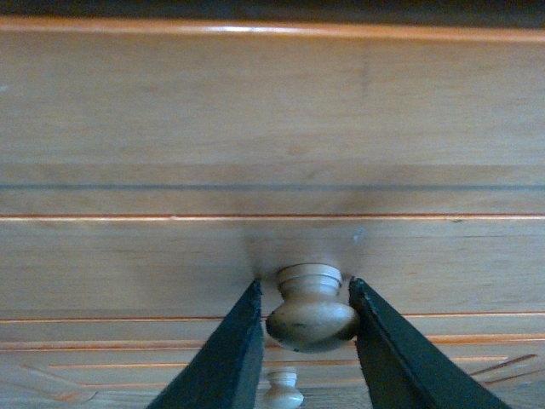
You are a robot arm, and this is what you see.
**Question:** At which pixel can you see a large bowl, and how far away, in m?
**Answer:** Not in frame

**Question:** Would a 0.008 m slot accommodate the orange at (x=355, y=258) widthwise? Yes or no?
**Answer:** Not in view

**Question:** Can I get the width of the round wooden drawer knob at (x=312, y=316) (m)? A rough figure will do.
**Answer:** Roughly 0.02 m

